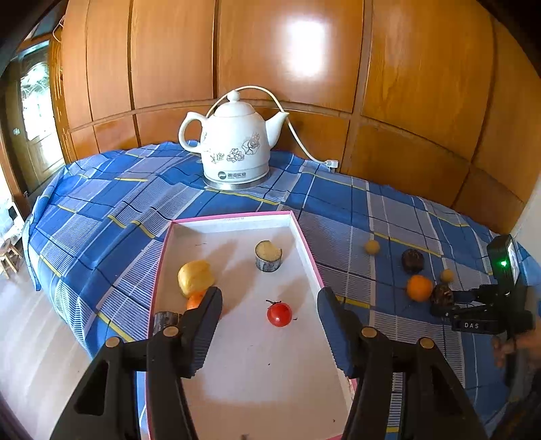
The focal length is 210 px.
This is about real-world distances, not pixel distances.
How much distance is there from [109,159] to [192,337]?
0.813m

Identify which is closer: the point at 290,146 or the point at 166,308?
the point at 166,308

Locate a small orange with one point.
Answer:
[195,300]

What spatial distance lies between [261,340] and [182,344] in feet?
0.484

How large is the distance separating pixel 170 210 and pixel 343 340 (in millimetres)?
365

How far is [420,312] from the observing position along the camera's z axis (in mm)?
224

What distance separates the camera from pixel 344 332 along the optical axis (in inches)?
2.95

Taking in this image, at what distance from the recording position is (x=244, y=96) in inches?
18.14

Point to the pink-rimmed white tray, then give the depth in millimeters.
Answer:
(237, 222), 308 millimeters

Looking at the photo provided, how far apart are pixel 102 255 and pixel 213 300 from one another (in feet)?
0.848

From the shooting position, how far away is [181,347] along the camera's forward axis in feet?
0.221

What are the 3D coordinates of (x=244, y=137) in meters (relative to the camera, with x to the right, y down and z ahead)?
(-0.045, -0.182, 0.351)

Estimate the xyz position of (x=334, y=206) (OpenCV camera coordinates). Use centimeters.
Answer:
(12.8, -5.8, 38.4)

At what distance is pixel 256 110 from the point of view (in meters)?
0.482

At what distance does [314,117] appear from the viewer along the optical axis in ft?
1.492

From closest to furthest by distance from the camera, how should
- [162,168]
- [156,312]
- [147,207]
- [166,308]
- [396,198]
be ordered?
[156,312]
[166,308]
[147,207]
[396,198]
[162,168]

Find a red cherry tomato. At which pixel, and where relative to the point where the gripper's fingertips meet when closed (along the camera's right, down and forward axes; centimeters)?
[279,314], offset (1.1, 4.4, 6.9)

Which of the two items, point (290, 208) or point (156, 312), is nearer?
point (156, 312)

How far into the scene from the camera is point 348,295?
0.246 meters

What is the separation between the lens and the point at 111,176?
18.99 inches

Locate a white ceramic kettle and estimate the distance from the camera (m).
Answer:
[237,142], 0.352 m

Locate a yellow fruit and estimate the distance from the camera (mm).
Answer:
[195, 278], 223 mm
